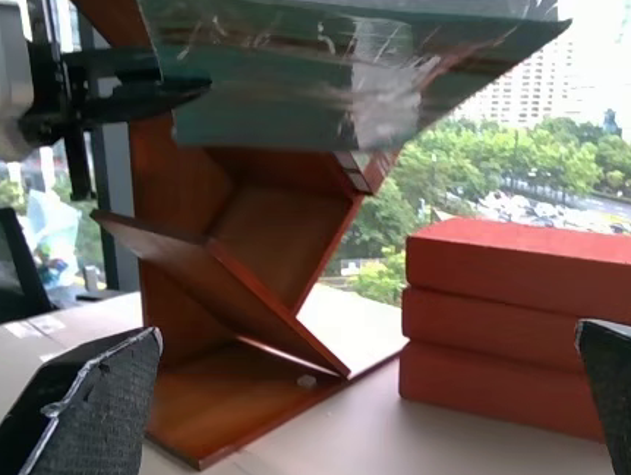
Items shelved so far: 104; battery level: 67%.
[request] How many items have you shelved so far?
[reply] 104 items
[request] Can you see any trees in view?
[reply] Yes, there are green trees outside the window.
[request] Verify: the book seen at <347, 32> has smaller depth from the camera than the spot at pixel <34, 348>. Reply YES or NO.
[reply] YES.
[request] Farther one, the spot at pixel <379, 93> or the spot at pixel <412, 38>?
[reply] spot at pixel <379, 93>
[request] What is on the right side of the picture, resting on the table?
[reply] It is a stack of three red, box-like blocks that may be books.
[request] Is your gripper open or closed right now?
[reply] It is open.
